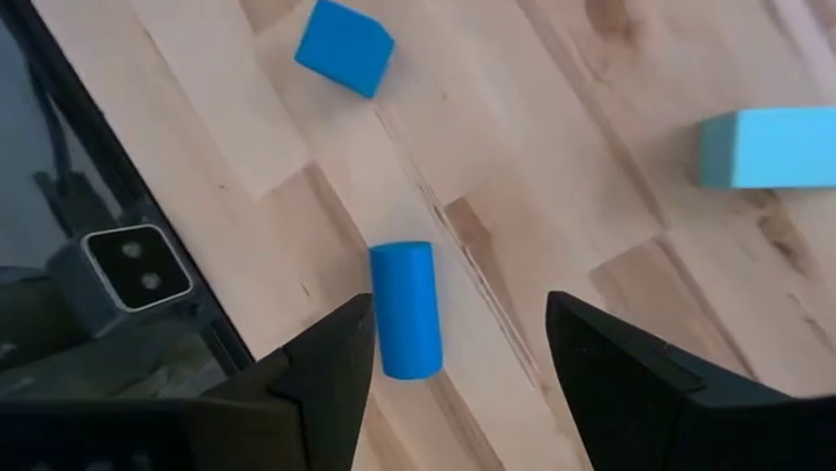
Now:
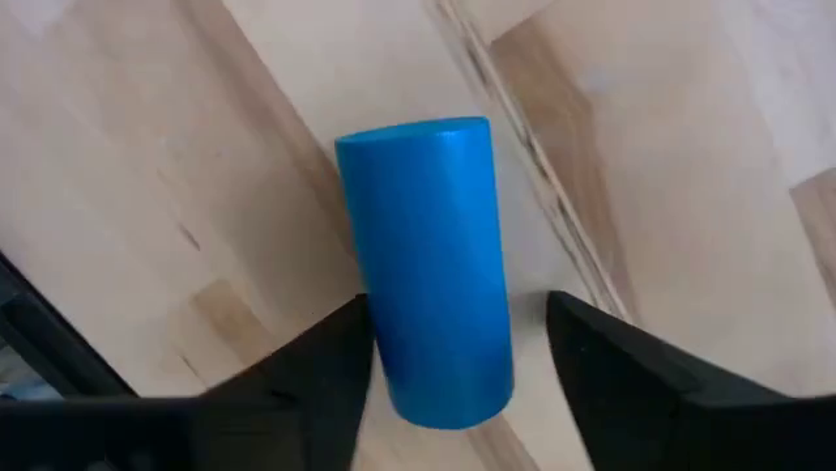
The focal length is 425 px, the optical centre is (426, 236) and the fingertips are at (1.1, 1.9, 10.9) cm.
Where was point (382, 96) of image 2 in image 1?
[396, 226]
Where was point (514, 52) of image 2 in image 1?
[455, 211]
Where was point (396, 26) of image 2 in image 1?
[403, 198]
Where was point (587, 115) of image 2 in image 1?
[488, 238]
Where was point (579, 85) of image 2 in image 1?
[484, 225]
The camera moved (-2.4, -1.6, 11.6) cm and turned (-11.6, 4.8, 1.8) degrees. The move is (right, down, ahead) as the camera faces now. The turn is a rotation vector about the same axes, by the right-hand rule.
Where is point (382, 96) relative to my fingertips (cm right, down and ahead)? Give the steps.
In image 1: (396, 226)
Lens distortion: small
With the camera's turn undone = (396, 226) rotated by (11.6, -4.8, -1.8) degrees = (357, 139)
Parallax in y = 139 - 96 = 43 px
Pixels from centre = 139 - 236 = -97 px
Depth = (focal length × move down - pixels from centre × move ahead) / parallax = (425 × (-1.6) - (-97) × 11.6) / 43 = (-680 - (-1125.2)) / 43 = 445.2 / 43 = 10.4 cm
Right of the camera = (x - centre x) × depth / focal length = (382 - 426) × 10.4 / 425 = -1.1 cm
Down from the camera = (y - centre y) × depth / focal length = (96 - 236) × 10.4 / 425 = -3.4 cm
Offset = (right, down, depth) - fingertips = (-1.1, -3.4, 10.4) - (1.1, 1.9, 10.9) = (-2.2, -5.3, -0.5) cm
Is that point where the fingertips would close? no
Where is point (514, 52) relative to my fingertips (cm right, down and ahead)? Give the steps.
In image 1: (455, 211)
Lens distortion: small
With the camera's turn undone = (455, 211) rotated by (11.6, -4.8, -1.8) degrees = (417, 122)
Parallax in x = 417 - 514 = -97 px
Pixels from centre = 417 - 426 = -9 px
Depth = (focal length × move right - pixels from centre × move ahead) / parallax = (425 × (-2.4) - (-9) × 11.6) / (-97) = (-1020 - (-104.4)) / (-97) = -915.6 / (-97) = 9.4 cm
Right of the camera = (x - centre x) × depth / focal length = (514 - 426) × 9.4 / 425 = 1.9 cm
Down from the camera = (y - centre y) × depth / focal length = (52 - 236) × 9.4 / 425 = -4.1 cm
Offset = (right, down, depth) - fingertips = (1.9, -4.1, 9.4) - (1.1, 1.9, 10.9) = (0.8, -6.0, -1.5) cm
Is that point where the fingertips would close? no
